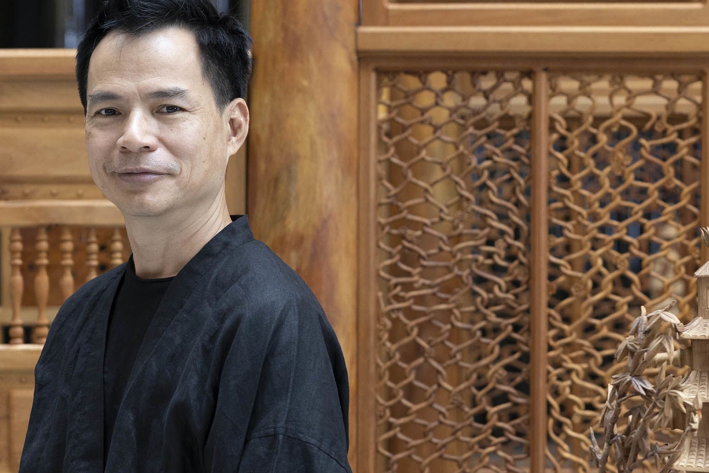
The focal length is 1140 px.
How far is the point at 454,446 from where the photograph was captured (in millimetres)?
2732

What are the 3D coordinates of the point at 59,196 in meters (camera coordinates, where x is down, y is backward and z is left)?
(-0.09, -2.72, 0.68)

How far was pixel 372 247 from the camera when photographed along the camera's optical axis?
103 inches

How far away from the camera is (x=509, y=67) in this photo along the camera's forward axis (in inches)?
102

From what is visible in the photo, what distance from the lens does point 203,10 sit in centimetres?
144

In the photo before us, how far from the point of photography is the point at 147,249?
1474 mm

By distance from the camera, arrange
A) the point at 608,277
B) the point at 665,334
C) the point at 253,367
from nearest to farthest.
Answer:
the point at 253,367 < the point at 665,334 < the point at 608,277

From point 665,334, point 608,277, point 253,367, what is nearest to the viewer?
point 253,367

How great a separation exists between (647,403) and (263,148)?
1152 millimetres

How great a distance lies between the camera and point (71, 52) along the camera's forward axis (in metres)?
2.71

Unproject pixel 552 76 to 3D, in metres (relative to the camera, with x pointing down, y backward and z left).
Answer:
(-0.37, -2.59, -0.46)

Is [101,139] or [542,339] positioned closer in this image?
[101,139]

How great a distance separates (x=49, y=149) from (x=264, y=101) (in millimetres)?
534

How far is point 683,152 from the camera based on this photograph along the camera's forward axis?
8.33ft

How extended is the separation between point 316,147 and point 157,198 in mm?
1159

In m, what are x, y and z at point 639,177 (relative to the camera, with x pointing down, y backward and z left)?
(-0.15, -2.85, -0.73)

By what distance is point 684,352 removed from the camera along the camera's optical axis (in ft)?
6.19

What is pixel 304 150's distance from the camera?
254cm

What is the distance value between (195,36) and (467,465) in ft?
5.20

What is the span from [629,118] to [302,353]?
61.2 inches

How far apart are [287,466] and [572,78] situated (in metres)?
1.54

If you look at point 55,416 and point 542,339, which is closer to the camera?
point 55,416

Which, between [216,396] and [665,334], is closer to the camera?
[216,396]
